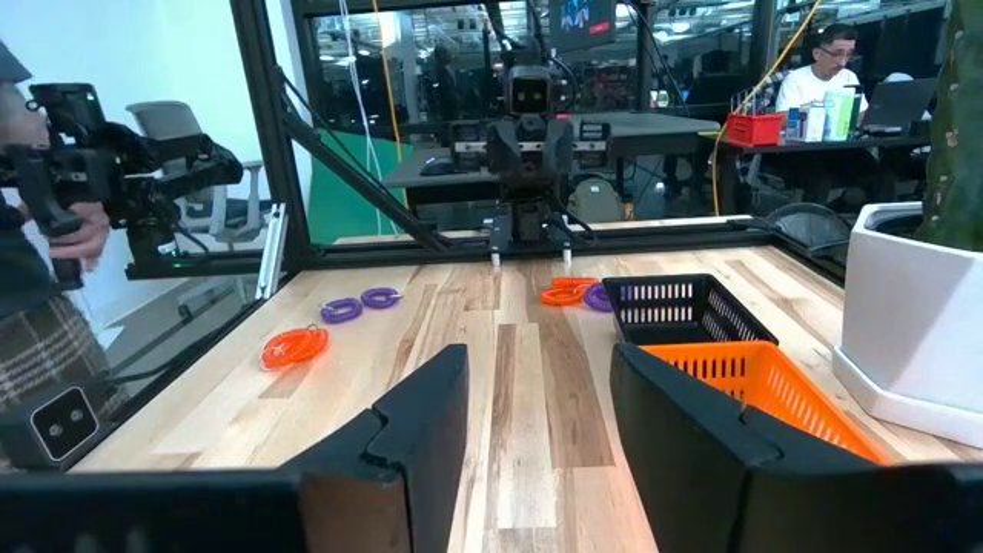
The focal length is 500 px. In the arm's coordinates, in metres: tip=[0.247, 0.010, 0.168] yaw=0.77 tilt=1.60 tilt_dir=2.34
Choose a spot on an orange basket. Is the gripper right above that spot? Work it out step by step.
Orange basket: at (745, 367)
Spot straight below the gripper: below the picture
Gap right in the picture ≈ 0.161 m
Gap up in the picture ≈ 0.227 m
Picture right, in the arm's axes = (cos(yaw), sin(yaw)) = (cos(0.77), sin(0.77)) = (0.718, 0.696)
Picture up, in the arm's axes = (-sin(yaw), cos(yaw)) = (-0.696, 0.718)
Move = gap right × picture right + gap up × picture up = 0.161 × (0.718, 0.696) + 0.227 × (-0.696, 0.718) = (-0.042, 0.275) m
Target = tip + move = (0.247, 0.010) + (-0.042, 0.275) = (0.205, 0.285) m
Distance to move = √((-0.042)² + 0.275²) = 0.278 m
Lined up (within 0.02 m)? 0.278 ≥ 0.02, so no
